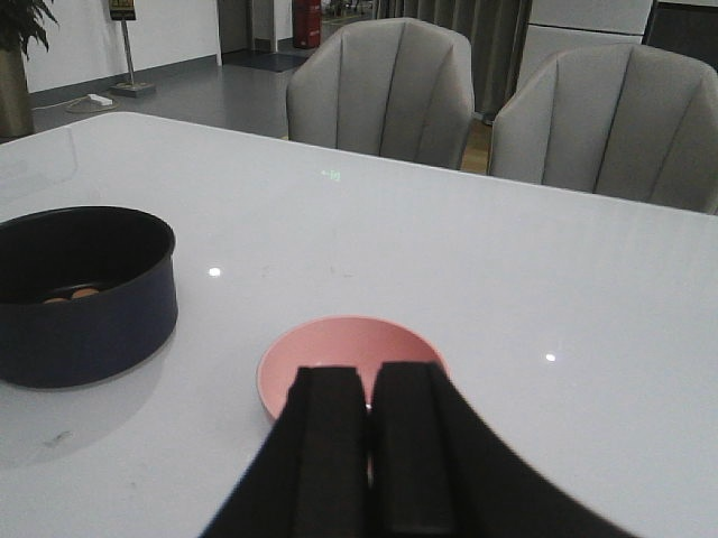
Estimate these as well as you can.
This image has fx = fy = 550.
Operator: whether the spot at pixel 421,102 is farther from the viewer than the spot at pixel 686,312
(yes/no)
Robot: Yes.
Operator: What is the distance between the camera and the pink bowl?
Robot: 17.2 in.
